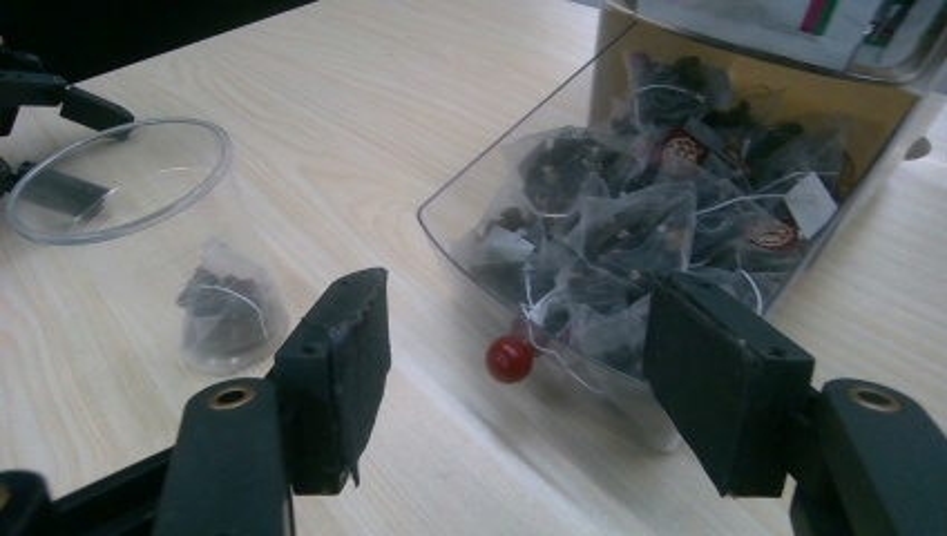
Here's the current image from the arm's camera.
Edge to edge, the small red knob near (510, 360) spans 1.8 cm.
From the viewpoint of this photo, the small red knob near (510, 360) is 17.3 cm away.
